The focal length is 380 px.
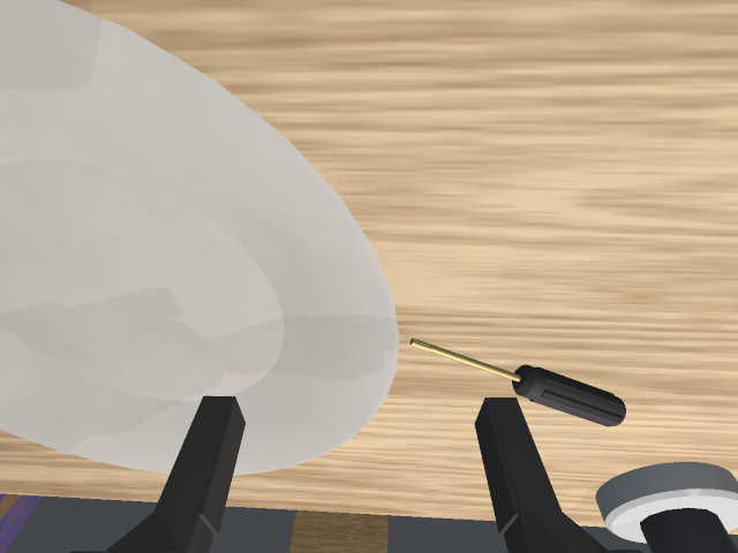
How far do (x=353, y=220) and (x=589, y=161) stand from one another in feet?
0.28

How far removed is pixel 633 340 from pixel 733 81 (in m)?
0.12

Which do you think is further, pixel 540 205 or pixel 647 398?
pixel 647 398

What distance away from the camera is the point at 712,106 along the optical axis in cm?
12.2

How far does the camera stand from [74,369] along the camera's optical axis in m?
0.22

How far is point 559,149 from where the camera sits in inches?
5.22

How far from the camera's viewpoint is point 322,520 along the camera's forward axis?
2.23m

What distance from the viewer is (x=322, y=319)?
0.576ft

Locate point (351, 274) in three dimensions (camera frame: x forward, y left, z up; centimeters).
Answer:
(14.7, 0.7, 0.1)

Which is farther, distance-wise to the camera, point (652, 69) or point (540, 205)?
point (540, 205)

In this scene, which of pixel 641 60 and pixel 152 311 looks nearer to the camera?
pixel 641 60

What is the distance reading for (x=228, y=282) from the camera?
6.82 inches

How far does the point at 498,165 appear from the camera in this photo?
0.14 metres

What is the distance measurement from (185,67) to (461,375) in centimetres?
18.4

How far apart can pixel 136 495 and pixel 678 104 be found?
1.470 ft

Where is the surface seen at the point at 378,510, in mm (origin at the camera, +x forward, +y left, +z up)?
(331, -8, -202)

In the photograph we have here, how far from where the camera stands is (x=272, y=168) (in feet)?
0.40
